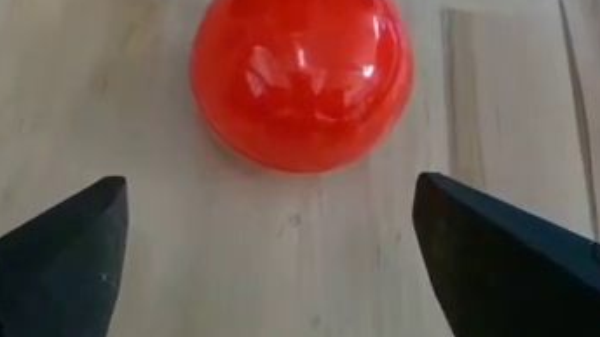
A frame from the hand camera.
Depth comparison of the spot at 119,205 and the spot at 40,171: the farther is the spot at 40,171.
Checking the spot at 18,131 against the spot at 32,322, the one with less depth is the spot at 32,322.
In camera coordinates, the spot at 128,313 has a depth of 5.4 inches.
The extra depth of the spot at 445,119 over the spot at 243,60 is 2.0 inches.
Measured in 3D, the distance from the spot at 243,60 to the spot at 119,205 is 1.8 inches.
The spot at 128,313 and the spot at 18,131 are 2.2 inches apart.
